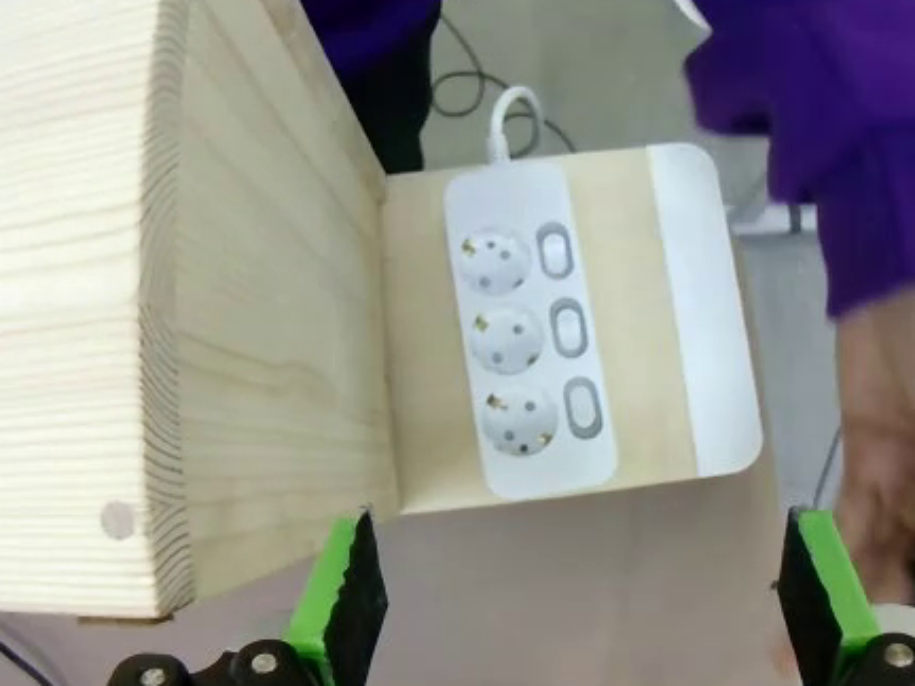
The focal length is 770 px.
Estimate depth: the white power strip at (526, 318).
Estimated at 39.4 cm.
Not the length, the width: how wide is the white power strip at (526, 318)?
Roughly 6.8 cm.
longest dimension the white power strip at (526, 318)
around 17.8 cm
